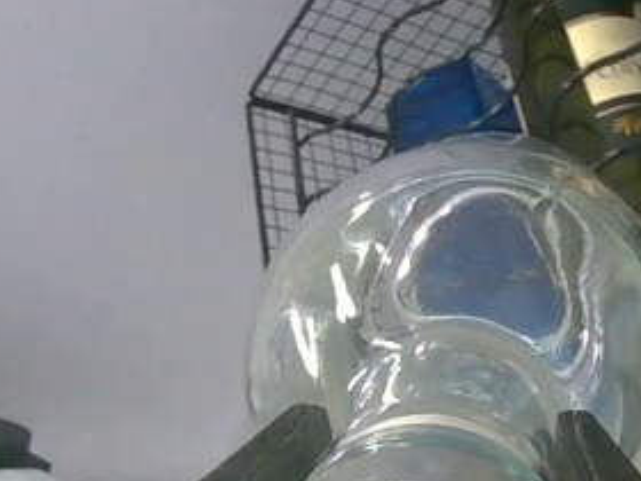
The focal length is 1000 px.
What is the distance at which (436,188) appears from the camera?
175 millimetres

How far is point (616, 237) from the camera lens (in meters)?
0.17

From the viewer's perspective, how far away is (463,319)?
0.16 m

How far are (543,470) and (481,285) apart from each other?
0.06 meters

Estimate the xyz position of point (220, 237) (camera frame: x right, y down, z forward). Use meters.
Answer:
(-0.064, -0.001, 0.694)

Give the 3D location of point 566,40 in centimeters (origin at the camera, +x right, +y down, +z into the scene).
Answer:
(10.8, -8.8, 42.9)

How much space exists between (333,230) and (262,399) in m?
0.03

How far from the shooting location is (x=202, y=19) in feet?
1.93

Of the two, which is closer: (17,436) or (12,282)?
(17,436)

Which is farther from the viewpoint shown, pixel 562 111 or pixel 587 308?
pixel 562 111

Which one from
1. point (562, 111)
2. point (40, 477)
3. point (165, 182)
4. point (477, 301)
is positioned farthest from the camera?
point (165, 182)

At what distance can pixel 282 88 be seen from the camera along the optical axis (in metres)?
0.63

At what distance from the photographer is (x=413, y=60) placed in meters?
0.62

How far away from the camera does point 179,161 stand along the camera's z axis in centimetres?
64.8

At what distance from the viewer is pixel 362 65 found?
2.049ft

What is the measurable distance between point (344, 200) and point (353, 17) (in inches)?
17.14

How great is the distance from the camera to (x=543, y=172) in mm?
176

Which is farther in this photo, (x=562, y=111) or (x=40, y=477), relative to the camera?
(x=40, y=477)

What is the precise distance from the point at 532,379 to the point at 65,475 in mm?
742

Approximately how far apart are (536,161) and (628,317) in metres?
0.03

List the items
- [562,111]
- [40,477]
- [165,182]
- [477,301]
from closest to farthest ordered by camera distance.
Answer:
[477,301]
[562,111]
[40,477]
[165,182]

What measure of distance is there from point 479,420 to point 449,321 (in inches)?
1.85

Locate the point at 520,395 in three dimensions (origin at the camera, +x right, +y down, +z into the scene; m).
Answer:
(0.028, 0.021, 0.133)
